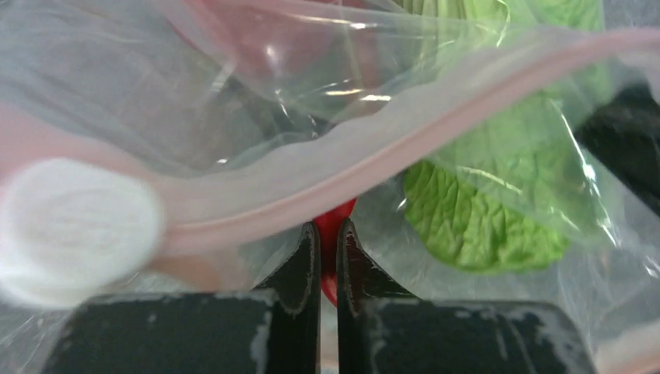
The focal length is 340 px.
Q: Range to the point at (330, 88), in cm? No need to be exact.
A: 17 centimetres.
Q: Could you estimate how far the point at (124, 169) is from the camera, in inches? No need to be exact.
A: 6 inches.
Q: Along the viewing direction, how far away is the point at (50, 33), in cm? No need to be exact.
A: 14 centimetres.
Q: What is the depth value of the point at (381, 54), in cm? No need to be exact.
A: 17 centimetres.
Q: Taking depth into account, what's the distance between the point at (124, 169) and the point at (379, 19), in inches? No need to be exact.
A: 5 inches.
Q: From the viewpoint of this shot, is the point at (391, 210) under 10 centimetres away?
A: No.
